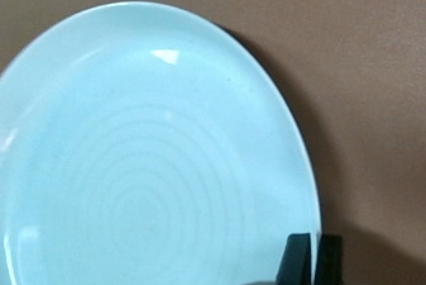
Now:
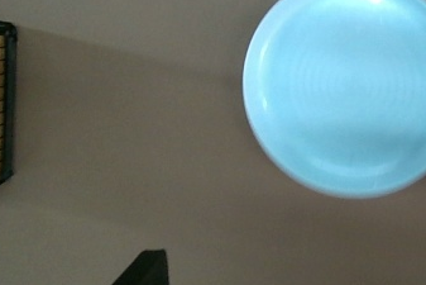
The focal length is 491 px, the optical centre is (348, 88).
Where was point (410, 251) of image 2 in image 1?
out of view
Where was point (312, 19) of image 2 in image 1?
[101, 74]
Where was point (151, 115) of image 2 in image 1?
out of view
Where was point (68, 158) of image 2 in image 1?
out of view
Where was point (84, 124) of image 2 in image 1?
out of view
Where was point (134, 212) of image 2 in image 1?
out of view
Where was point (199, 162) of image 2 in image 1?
out of view
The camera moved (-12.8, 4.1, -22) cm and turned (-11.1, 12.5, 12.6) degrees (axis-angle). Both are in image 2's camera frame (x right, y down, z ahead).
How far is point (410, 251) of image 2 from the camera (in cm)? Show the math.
Same point in image 1: out of view, so can't triangulate
Estimated depth ≈ 44.1 cm
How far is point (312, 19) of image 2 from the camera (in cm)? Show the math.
Same point in image 1: (101, 74)
Lens distortion: small
Without the rotation = (101, 74) rotated by (11.1, -12.5, -12.6) degrees = (-65, 45)
Disparity in x = -65 - 312 = -377 px
Pixels from centre = -65 - 348 = -413 px
Depth = (focal length · move right - pixels from centre · move ahead) / disparity = (491 · (-12.8) - (-413) · (-22)) / (-377) = (-6284.8 - 9086) / (-377) = -15370.8 / (-377) = 40.8 cm
